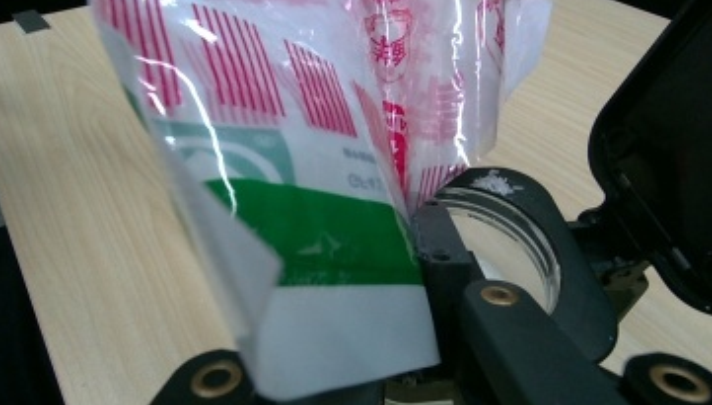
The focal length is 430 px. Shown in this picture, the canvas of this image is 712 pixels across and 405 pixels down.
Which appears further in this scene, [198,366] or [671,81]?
[671,81]

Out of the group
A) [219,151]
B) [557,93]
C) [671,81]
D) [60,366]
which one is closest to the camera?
[219,151]

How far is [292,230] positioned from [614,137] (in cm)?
12.2

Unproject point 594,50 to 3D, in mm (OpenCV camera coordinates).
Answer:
(224, -142, 395)

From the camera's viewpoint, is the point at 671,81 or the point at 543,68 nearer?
the point at 671,81

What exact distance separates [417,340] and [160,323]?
0.543 feet

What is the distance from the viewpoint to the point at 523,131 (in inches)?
12.03

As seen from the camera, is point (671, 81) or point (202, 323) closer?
point (671, 81)

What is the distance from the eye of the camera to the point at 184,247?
23.0cm

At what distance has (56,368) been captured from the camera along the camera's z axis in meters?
0.185

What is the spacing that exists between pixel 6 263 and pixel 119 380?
189 mm

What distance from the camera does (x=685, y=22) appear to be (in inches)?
4.51

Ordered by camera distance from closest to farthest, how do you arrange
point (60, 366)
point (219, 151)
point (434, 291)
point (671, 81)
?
point (219, 151), point (434, 291), point (671, 81), point (60, 366)

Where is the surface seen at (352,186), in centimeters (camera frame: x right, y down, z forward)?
(-0.1, -0.3, 6.9)

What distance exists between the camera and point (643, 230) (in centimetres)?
12.2

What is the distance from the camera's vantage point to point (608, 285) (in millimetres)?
128

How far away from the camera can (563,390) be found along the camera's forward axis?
0.174 feet

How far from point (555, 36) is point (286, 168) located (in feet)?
1.425

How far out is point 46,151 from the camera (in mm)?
282

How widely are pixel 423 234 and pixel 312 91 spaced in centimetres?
4.1

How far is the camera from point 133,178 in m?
0.265

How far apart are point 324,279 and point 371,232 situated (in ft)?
0.039

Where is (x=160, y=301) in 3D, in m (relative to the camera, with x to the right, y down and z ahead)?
(-0.094, 0.047, 0.207)
